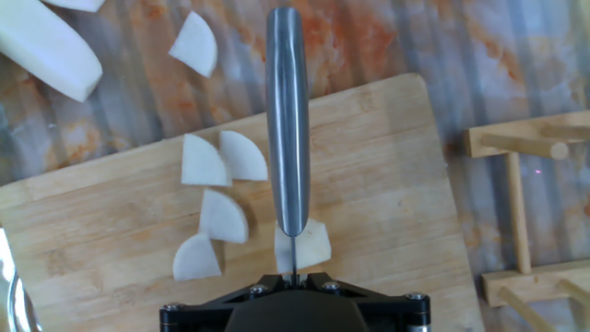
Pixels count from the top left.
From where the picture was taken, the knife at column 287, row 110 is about 6.2 inches away.
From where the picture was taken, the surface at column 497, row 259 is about 12.7 inches away.
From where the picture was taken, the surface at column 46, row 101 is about 12.9 inches away.
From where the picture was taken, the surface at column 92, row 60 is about 12.0 inches away.
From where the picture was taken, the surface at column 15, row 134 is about 13.1 inches away.
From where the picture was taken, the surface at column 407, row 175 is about 11.9 inches away.
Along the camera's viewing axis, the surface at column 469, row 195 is 12.5 inches out.
